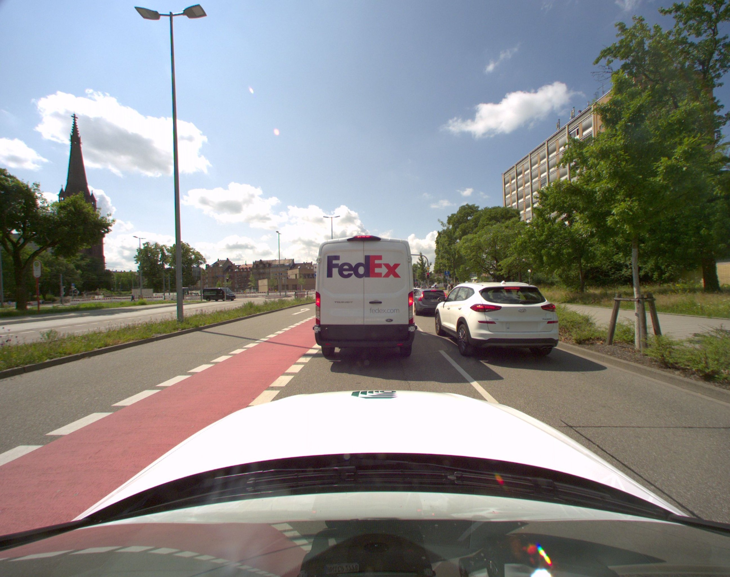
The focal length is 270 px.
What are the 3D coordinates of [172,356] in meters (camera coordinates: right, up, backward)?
(-4.52, -1.58, -6.25)

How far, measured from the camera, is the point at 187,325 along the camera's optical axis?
983 cm

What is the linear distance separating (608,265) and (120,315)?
1614 inches

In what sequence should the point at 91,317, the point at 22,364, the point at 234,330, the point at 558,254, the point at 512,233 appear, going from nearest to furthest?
the point at 22,364
the point at 234,330
the point at 558,254
the point at 91,317
the point at 512,233

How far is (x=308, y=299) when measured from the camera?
2772 centimetres

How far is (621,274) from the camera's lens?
2493cm

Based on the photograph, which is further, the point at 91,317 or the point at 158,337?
the point at 91,317

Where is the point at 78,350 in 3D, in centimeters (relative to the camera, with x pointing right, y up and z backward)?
(-665, -143, -624)

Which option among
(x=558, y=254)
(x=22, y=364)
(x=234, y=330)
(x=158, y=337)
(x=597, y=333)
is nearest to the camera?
(x=22, y=364)

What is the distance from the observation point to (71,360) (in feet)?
19.3

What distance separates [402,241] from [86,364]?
7011mm

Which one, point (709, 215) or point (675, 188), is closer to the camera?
point (675, 188)

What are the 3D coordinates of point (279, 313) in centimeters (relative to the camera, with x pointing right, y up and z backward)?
(-541, -157, -1634)

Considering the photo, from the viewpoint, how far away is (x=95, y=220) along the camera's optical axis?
79.8 ft

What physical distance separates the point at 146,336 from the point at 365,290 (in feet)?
23.1

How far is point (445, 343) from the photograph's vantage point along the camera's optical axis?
288 inches

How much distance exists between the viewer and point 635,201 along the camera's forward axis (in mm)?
5661

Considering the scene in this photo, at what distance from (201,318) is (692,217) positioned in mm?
21956

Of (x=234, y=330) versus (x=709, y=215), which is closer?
(x=234, y=330)

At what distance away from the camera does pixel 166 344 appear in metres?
7.56

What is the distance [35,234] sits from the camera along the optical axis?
72.2 feet

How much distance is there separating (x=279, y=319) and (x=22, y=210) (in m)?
25.3

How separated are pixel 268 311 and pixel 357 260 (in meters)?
13.2
